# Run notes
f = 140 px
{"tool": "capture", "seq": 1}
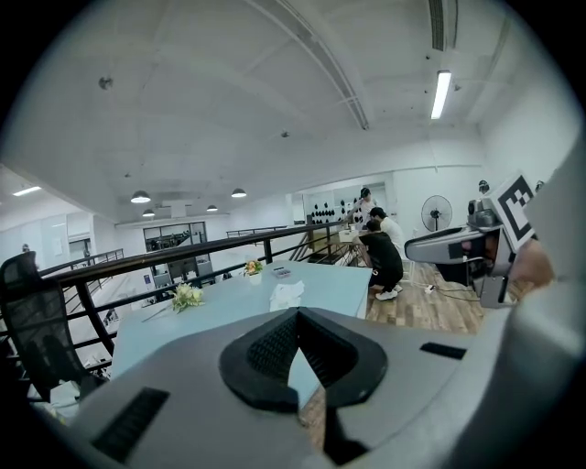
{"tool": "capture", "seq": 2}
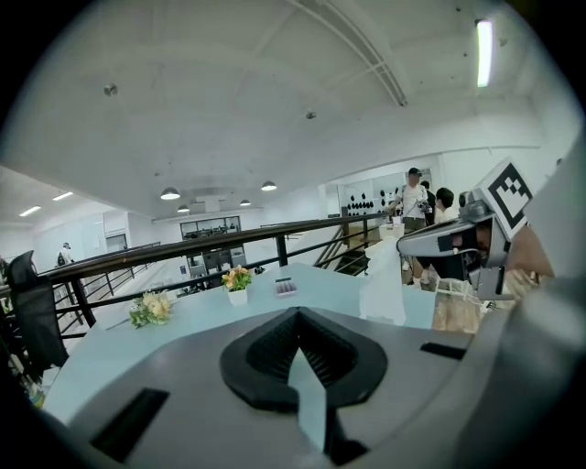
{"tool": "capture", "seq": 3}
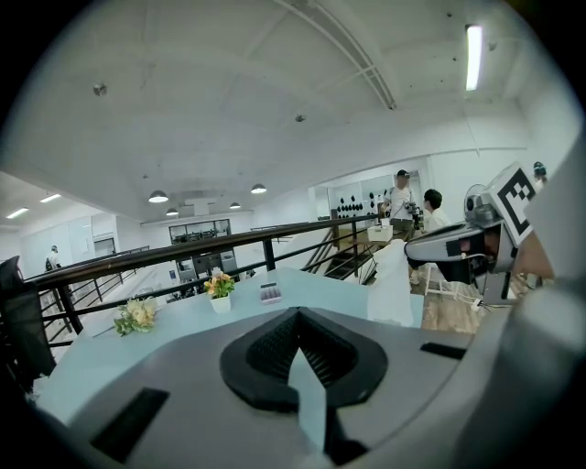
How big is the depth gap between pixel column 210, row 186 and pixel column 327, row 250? 1.04m
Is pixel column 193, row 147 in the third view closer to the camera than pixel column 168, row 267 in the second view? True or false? true
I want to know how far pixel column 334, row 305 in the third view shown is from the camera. 0.44m
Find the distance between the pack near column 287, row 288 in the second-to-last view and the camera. 0.54m
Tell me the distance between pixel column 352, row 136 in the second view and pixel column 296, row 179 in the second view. 2.18m
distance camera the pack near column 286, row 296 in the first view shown 0.52m
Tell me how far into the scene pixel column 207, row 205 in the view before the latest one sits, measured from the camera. 5.11m
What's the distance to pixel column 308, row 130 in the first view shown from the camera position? 3.10m
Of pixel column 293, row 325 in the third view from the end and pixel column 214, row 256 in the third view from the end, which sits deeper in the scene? pixel column 214, row 256 in the third view from the end
